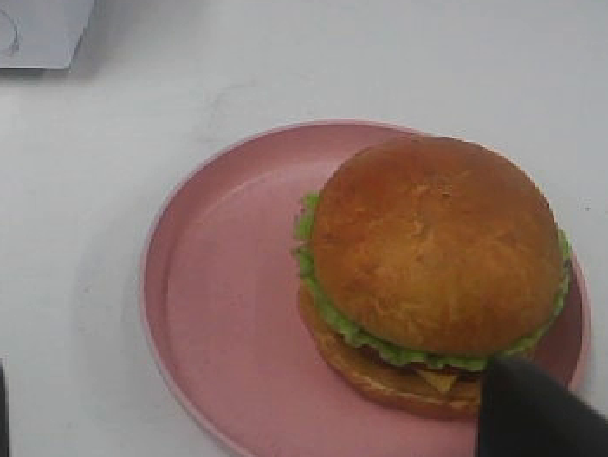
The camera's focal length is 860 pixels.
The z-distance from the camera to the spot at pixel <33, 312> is 42.4 centimeters.
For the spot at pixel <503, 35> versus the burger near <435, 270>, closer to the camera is the burger near <435, 270>.
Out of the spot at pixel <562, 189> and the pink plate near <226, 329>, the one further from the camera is the spot at pixel <562, 189>.
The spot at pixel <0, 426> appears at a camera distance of 11.2 centimeters.
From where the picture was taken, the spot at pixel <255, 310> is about 42.3 centimeters away.
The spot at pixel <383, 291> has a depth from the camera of 34.0 centimeters.
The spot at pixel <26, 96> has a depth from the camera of 52.4 centimeters.
